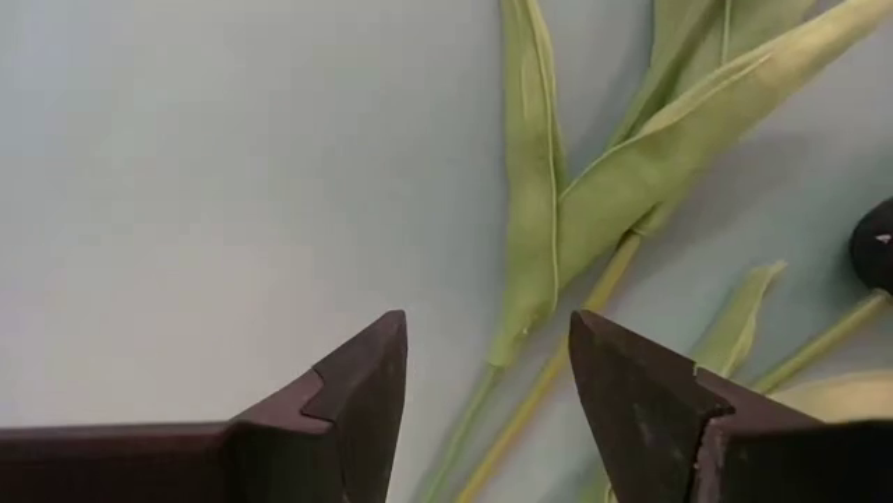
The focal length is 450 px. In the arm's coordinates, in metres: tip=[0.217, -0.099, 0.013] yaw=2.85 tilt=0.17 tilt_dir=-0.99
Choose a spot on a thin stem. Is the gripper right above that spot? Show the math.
Thin stem: at (491, 376)
Going straight down, the gripper lands at: (502, 293)
Offset right in the image ≈ -0.003 m
Offset up in the image ≈ -0.028 m
Image right, in the arm's axes = (cos(yaw), sin(yaw)) = (cos(2.85), sin(2.85)) = (-0.958, 0.287)
Image up, in the arm's axes = (-sin(yaw), cos(yaw)) = (-0.287, -0.958)
Move = offset right × image right + offset up × image up = -0.003 × (-0.958, 0.287) + (-0.028) × (-0.287, -0.958) = (0.011, 0.026) m
New position = tip + move = (0.217, -0.099) + (0.011, 0.026) = (0.228, -0.073) m
Length of the move = √(0.011² + 0.026²) = 0.028 m
Lined up (within 0.02 m)? 0.028 ≥ 0.02, so no
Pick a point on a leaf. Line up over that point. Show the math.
Leaf: at (646, 168)
Going straight down, the gripper lands at: (502, 293)
Offset right in the image ≈ 0.035 m
Offset up in the image ≈ 0.038 m
Image right, in the arm's axes = (cos(yaw), sin(yaw)) = (cos(2.85), sin(2.85)) = (-0.958, 0.287)
Image up, in the arm's axes = (-sin(yaw), cos(yaw)) = (-0.287, -0.958)
Move = offset right × image right + offset up × image up = 0.035 × (-0.958, 0.287) + 0.038 × (-0.287, -0.958) = (-0.044, -0.026) m
New position = tip + move = (0.217, -0.099) + (-0.044, -0.026) = (0.173, -0.125) m
Length of the move = √((-0.044)² + (-0.026)²) = 0.051 m
Lined up before moving (within 0.02 m)? 0.051 ≥ 0.02, so no
